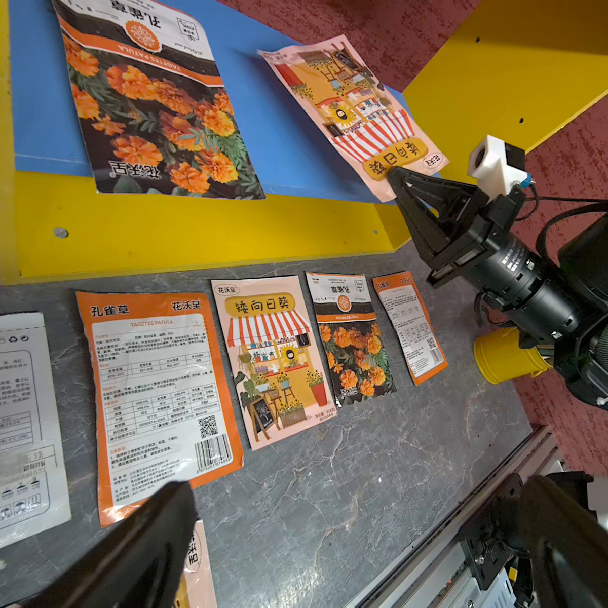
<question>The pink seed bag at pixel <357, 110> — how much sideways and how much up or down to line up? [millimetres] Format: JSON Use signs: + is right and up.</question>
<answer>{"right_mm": 2, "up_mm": 93}</answer>
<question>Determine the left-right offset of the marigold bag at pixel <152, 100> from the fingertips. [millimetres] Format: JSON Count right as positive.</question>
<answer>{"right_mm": -141}</answer>
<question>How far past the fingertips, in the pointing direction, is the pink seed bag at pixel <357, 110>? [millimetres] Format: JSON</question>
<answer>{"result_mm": 313}</answer>
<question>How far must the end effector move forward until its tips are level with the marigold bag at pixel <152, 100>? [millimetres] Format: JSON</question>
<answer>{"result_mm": 207}</answer>
